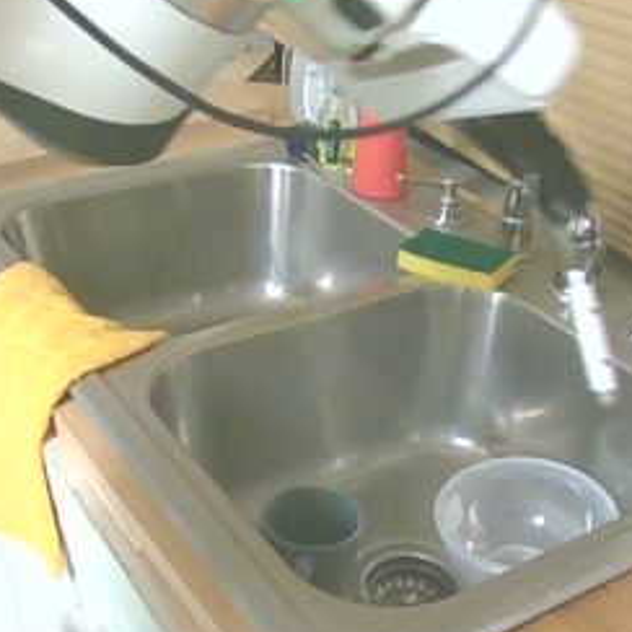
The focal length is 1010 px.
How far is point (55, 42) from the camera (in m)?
0.434
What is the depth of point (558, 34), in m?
0.483
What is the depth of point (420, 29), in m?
0.478
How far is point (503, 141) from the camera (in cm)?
58.2
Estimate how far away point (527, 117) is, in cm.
57.7
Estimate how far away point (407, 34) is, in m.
0.488
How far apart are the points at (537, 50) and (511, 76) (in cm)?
1.7
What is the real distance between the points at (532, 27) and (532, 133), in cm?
10.9
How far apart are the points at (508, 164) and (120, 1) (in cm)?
27.5
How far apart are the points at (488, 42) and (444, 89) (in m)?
0.073
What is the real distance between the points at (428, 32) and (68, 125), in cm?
17.4
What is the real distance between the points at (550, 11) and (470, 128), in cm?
11.8
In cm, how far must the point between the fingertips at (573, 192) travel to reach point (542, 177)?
3.5
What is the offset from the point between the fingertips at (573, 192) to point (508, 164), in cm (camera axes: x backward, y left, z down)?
1.1, 4.2, -1.4
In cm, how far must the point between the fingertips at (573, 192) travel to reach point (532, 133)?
5.7
